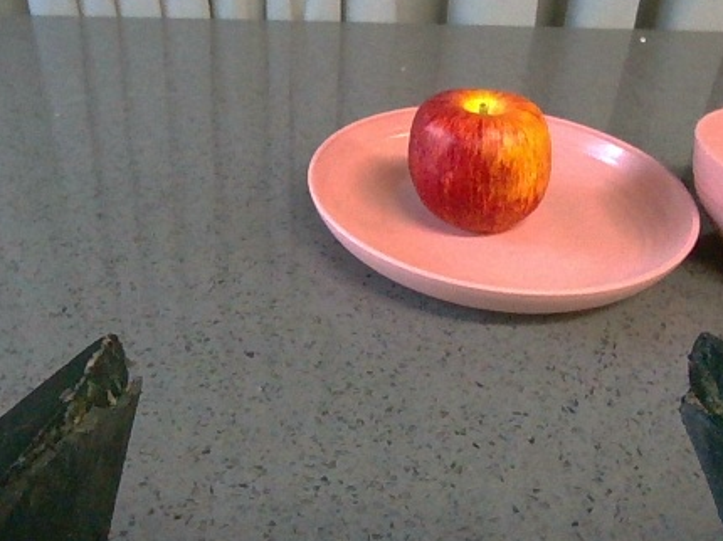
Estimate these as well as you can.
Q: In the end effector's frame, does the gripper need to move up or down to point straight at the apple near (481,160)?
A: down
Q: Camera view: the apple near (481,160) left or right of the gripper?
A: right
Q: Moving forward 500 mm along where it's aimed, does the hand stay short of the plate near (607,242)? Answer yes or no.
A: No.
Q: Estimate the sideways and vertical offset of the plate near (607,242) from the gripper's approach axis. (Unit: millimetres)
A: 127 to the right; 116 down
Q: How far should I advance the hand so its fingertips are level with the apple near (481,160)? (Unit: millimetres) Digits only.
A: 201
